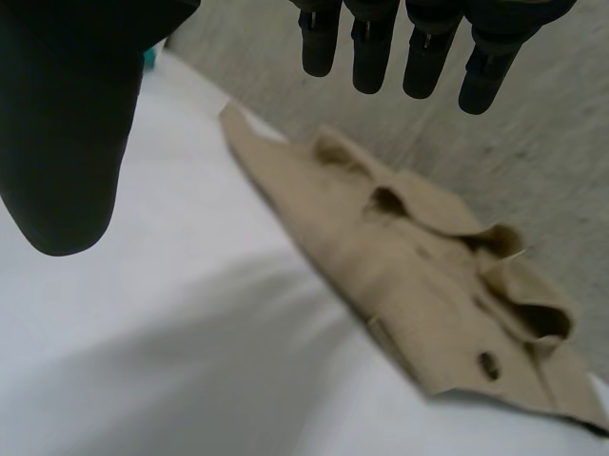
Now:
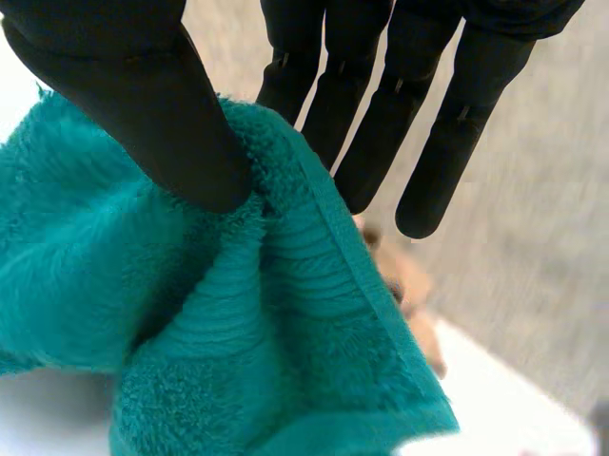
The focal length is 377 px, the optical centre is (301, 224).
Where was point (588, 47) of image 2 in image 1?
out of view
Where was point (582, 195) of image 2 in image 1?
out of view
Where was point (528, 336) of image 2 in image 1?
out of view
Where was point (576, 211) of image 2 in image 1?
out of view
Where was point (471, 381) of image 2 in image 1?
out of view
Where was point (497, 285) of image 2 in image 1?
out of view
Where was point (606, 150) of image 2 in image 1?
out of view
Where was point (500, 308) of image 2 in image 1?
out of view
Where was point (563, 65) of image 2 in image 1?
out of view
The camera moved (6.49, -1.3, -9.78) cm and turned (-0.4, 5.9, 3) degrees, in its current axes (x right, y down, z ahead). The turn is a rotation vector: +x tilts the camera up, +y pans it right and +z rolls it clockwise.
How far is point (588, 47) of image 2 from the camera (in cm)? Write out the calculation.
Match in image 1: out of view, so can't triangulate
Depth by eye ~ 46.1 cm
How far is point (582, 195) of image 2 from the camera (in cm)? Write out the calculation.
Match in image 1: out of view, so can't triangulate
Depth by eye ~ 48.2 cm
